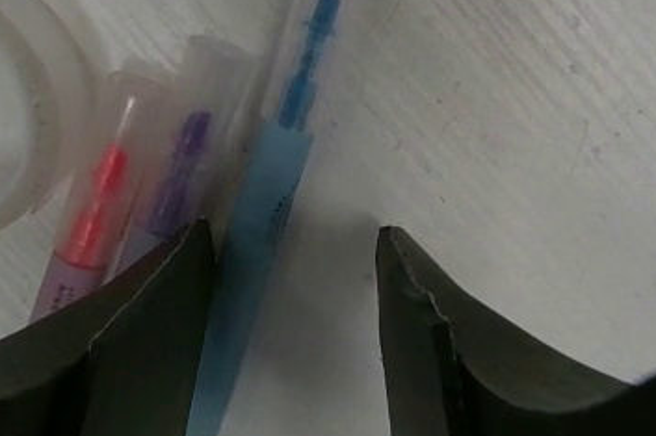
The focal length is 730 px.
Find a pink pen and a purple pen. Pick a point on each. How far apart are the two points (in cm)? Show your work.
Pink pen: at (106, 180), depth ≈ 14.6 cm
Purple pen: at (214, 69), depth ≈ 14.3 cm
Difference in the image plane ≈ 3.1 cm
Depth difference = 14.6 - 14.3 = 0.3 cm
Total distance = √(difference in the image plane² + depth difference²) = √(3.1² + 0.3²) = 3.1 cm
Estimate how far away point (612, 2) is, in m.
0.14
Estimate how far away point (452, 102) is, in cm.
14.4
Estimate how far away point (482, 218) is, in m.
0.15
